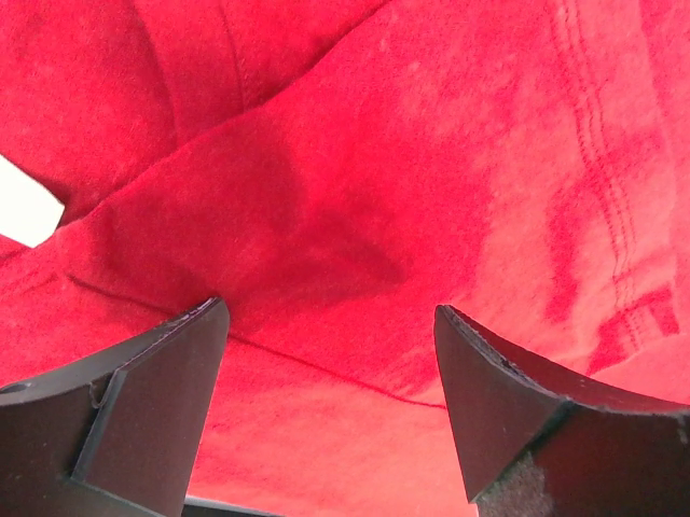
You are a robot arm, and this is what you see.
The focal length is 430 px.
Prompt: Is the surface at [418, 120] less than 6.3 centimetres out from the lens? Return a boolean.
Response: false

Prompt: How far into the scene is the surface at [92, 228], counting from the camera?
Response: about 12.4 centimetres

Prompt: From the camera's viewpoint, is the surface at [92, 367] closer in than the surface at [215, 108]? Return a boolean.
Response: true

